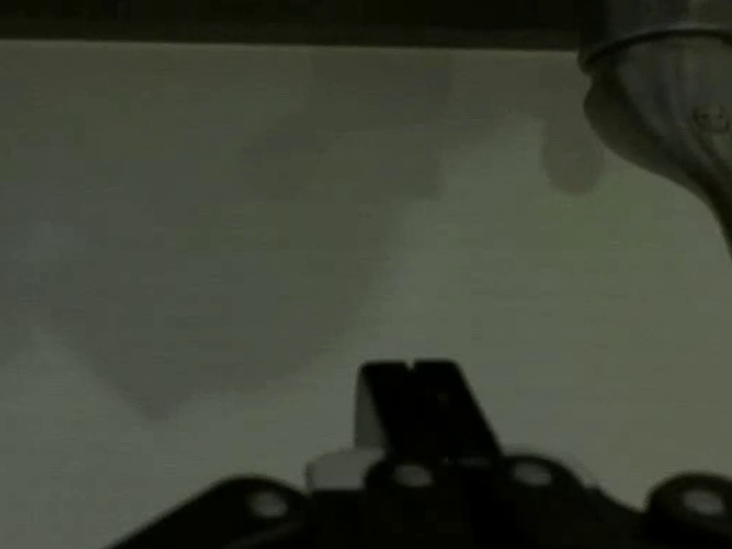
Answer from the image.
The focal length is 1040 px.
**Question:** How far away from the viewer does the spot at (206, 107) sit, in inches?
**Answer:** Approx. 16.6 in.

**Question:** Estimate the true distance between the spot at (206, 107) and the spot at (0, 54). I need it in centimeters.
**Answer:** Approx. 8.5 cm.

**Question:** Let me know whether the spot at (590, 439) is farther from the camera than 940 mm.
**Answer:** No.

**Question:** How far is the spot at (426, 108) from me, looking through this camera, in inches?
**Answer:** Approx. 17.4 in.

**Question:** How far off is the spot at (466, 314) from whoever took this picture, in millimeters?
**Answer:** Approx. 437 mm.

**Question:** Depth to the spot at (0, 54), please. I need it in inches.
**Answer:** Approx. 16.0 in.

